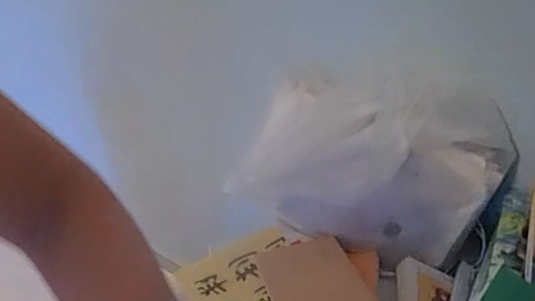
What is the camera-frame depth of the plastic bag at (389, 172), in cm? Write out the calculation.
Edges: (263, 124), (501, 198)
True size across the view ≈ 37.5 cm
Apparent size = sqrt((501 - 263)^2 + (198 - 124)^2) = 249 px
Focal length ≈ 500 px
Depth = focal length * true size / apparent size = 500 * 37.5 / 249 = 75.3 cm
